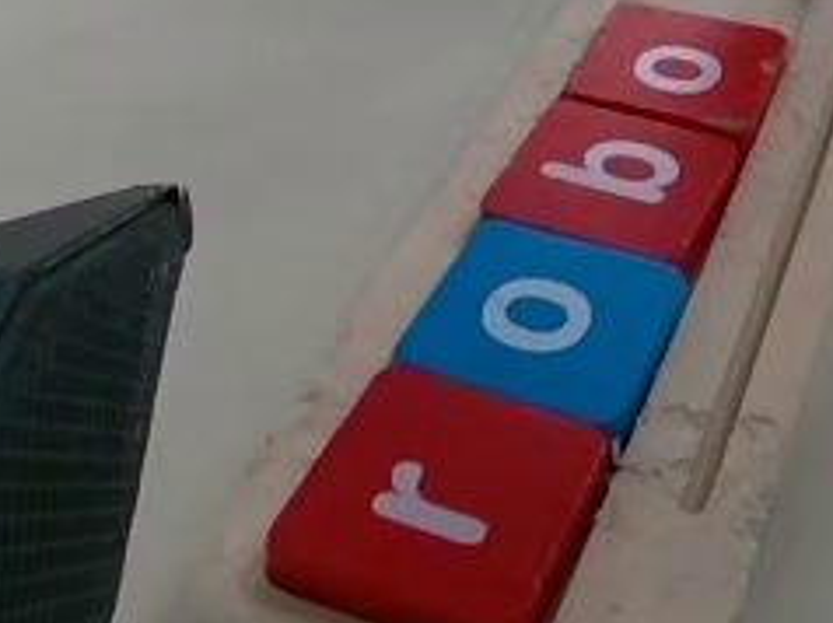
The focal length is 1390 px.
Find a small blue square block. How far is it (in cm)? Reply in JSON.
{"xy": [547, 323], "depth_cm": 19.1}
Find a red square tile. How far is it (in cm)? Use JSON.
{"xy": [439, 516], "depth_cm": 16.6}
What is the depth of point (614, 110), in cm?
23.7
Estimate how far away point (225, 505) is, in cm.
17.9
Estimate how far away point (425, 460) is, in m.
0.173
